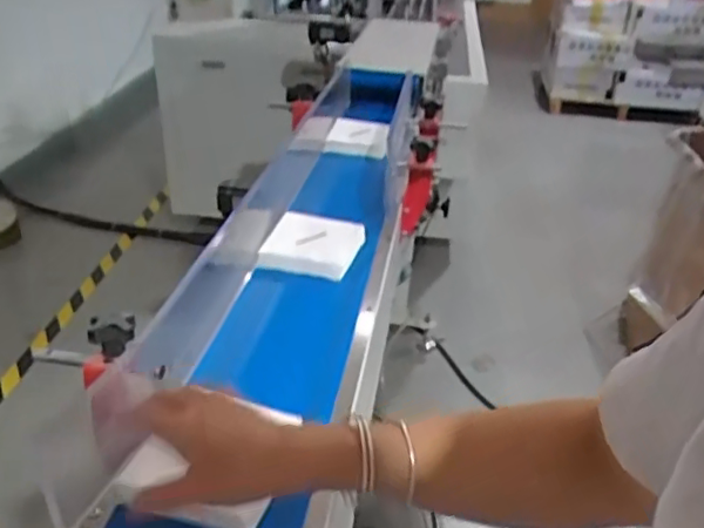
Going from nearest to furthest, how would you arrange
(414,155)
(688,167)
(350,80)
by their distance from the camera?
(414,155)
(350,80)
(688,167)

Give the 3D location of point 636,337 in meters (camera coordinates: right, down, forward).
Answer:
(0.894, 0.230, 2.098)

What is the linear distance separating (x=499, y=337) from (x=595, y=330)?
1.020 feet

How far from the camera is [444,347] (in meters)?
2.122

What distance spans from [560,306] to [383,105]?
914mm

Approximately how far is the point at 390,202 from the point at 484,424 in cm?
63.6

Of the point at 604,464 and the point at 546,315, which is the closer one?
the point at 604,464

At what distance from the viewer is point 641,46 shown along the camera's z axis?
1.705 meters

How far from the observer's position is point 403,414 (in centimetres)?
206.8

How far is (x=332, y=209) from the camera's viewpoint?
1.168 meters

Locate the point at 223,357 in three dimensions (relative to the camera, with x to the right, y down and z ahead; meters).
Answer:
(-0.145, 0.105, 0.755)

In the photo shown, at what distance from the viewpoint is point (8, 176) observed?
245.1 cm

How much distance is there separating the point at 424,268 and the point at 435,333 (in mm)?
500

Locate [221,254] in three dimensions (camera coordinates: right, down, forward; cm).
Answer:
(-16.8, -1.3, 85.8)

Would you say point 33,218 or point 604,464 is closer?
point 604,464

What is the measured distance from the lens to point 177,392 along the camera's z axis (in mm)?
493

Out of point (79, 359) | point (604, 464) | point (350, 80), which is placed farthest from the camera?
point (350, 80)

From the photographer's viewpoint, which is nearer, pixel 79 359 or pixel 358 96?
pixel 79 359

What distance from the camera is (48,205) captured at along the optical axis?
270.2 centimetres

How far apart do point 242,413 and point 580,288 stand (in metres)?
1.769

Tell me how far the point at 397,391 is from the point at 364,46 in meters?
1.038

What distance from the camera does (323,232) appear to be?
3.065ft

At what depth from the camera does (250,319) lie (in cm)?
78.3
